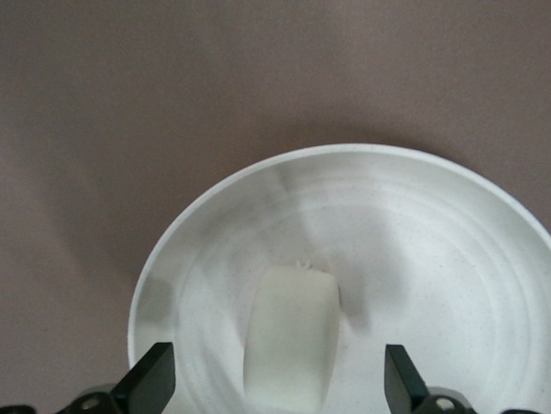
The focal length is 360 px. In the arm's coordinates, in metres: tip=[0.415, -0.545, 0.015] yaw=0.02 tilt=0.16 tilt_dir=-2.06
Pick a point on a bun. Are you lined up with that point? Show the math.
Bun: pixel (291, 350)
Going straight down, the gripper lands at: (279, 366)
Offset right in the picture ≈ 0.007 m
Offset up in the picture ≈ 0.016 m
Picture right, in the arm's axes = (cos(yaw), sin(yaw)) = (cos(0.02), sin(0.02)) = (1.000, 0.020)
Picture up, in the arm's axes = (-sin(yaw), cos(yaw)) = (-0.020, 1.000)
Move = offset right × picture right + offset up × picture up = 0.007 × (1.000, 0.020) + 0.016 × (-0.020, 1.000) = (0.007, 0.016) m
New position = tip + move = (0.415, -0.545) + (0.007, 0.016) = (0.422, -0.529) m
Distance to move = √(0.007² + 0.016²) = 0.017 m
Lined up (within 0.02 m)? 0.017 < 0.02, so yes
